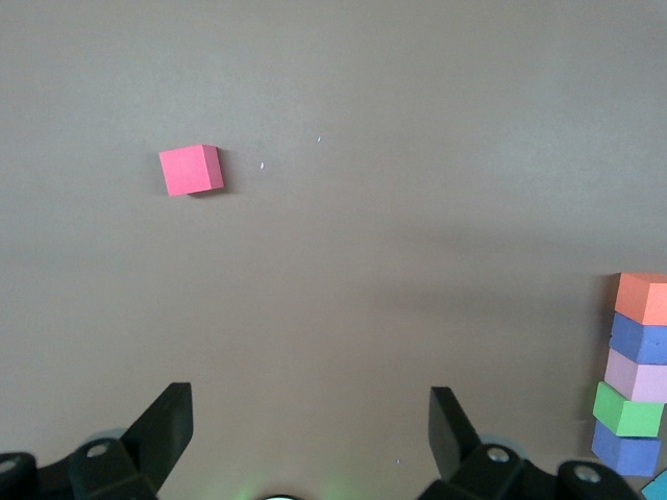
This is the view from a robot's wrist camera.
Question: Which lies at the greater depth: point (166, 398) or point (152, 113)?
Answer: Point (152, 113)

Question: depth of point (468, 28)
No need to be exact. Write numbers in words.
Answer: Fifty-five centimetres

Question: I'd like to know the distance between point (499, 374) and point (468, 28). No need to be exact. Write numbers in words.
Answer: Fifty-two centimetres

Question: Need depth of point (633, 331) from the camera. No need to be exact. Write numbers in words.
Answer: Fifty-eight centimetres

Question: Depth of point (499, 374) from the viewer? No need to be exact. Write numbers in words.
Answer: Sixty-five centimetres

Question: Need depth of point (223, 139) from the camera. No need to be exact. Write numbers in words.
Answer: Fifty-eight centimetres

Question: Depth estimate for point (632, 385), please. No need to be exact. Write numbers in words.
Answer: Fifty-eight centimetres

